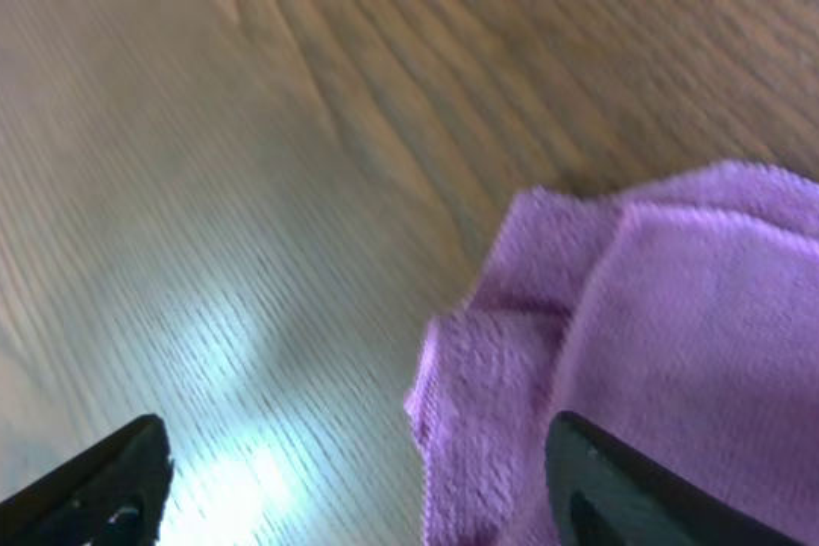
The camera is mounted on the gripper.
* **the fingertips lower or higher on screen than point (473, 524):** Higher
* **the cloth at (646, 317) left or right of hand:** Right
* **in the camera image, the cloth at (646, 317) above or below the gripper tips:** Above
